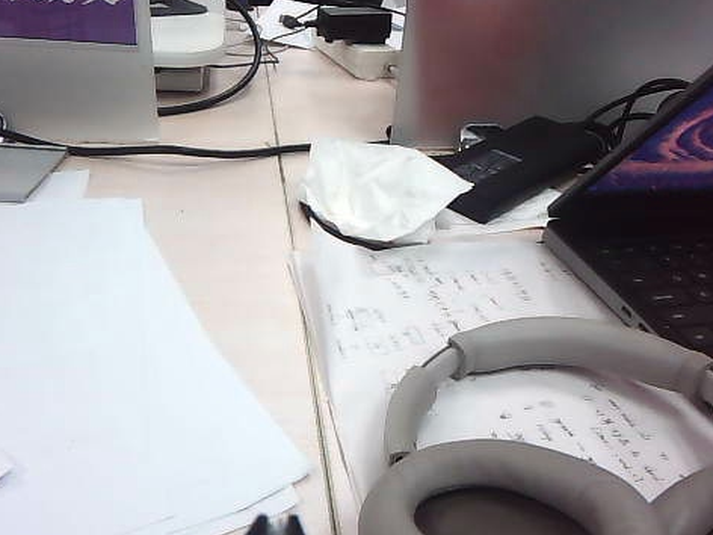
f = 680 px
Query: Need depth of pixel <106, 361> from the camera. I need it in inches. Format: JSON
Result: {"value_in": 13.5}
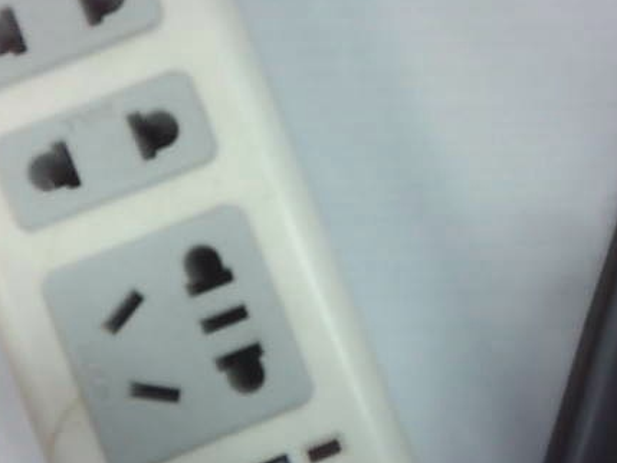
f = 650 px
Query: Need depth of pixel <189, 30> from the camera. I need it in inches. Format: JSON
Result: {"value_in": 4.2}
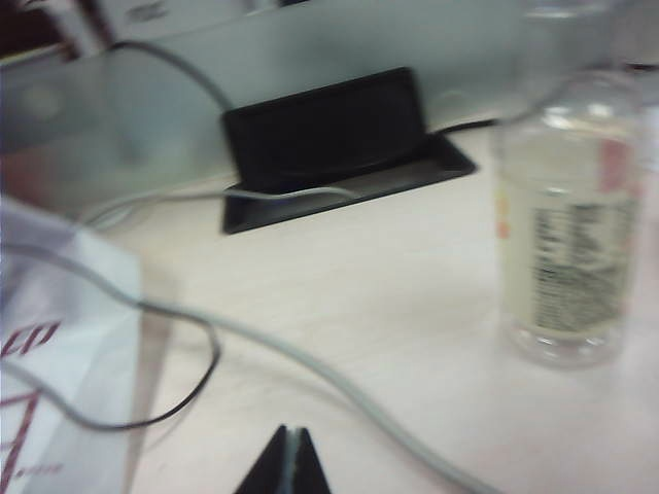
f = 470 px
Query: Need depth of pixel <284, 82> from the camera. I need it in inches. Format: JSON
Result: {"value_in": 21.0}
